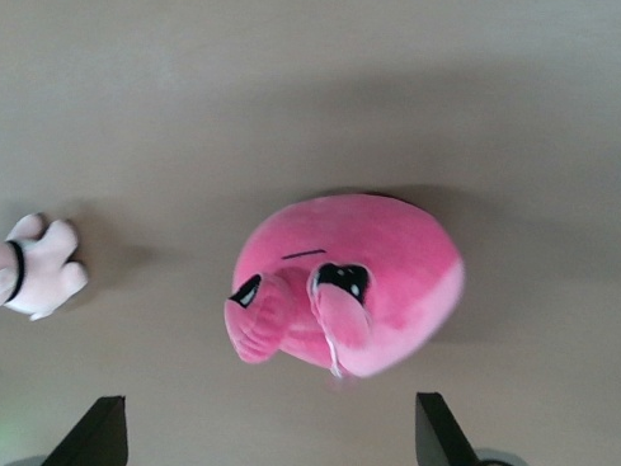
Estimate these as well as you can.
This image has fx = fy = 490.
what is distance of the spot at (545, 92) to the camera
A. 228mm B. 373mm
B
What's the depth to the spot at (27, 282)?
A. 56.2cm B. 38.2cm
A
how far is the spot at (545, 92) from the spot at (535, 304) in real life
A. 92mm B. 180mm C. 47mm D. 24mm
B
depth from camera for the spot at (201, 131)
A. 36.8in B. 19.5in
B
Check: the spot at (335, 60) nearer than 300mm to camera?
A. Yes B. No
B
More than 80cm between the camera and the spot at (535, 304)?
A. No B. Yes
A
